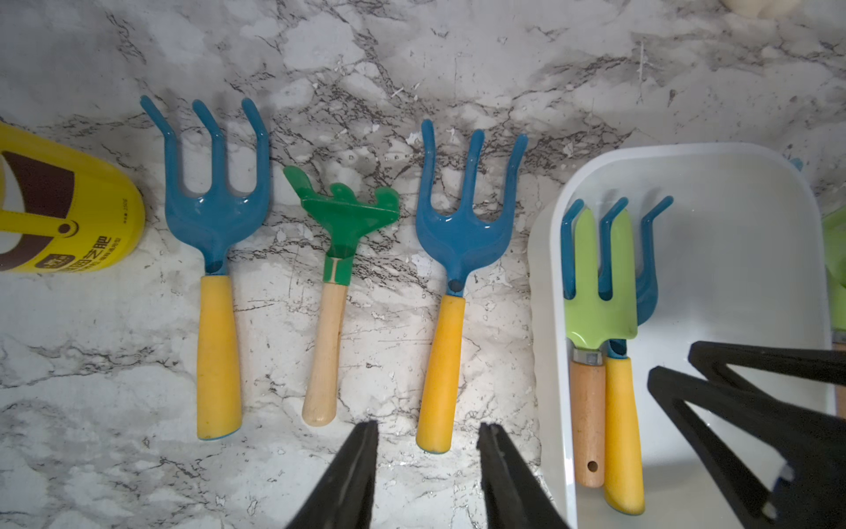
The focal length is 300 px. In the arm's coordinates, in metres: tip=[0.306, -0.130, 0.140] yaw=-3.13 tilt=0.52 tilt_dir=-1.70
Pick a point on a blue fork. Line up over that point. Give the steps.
Blue fork: at (465, 243)
Going straight down, the gripper lands at: (412, 348)
Gap right in the picture ≈ 0.039 m
Gap up in the picture ≈ 0.074 m
Picture right, in the arm's axes = (cos(yaw), sin(yaw)) = (cos(-3.13), sin(-3.13)) = (-1.000, -0.012)
Picture up, in the arm's axes = (-sin(yaw), cos(yaw)) = (0.012, -1.000)
Move = gap right × picture right + gap up × picture up = 0.039 × (-1.000, -0.012) + 0.074 × (0.012, -1.000) = (-0.038, -0.074) m
Target = tip + move = (0.306, -0.130) + (-0.038, -0.074) = (0.268, -0.204) m
Length of the move = √((-0.038)² + (-0.074)²) = 0.083 m
Lined up before moving (within 0.02 m)? 0.083 ≥ 0.02, so no
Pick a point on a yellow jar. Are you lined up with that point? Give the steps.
Yellow jar: at (86, 204)
Going straight down, the gripper lands at: (412, 348)
Gap right in the picture ≈ -0.188 m
Gap up in the picture ≈ 0.089 m
Picture right, in the arm's axes = (cos(yaw), sin(yaw)) = (cos(-3.13), sin(-3.13)) = (-1.000, -0.012)
Picture up, in the arm's axes = (-sin(yaw), cos(yaw)) = (0.012, -1.000)
Move = gap right × picture right + gap up × picture up = -0.188 × (-1.000, -0.012) + 0.089 × (0.012, -1.000) = (0.189, -0.087) m
Target = tip + move = (0.306, -0.130) + (0.189, -0.087) = (0.495, -0.217) m
Length of the move = √(0.189² + (-0.087)²) = 0.208 m
Lined up (within 0.02 m)? 0.208 ≥ 0.02, so no
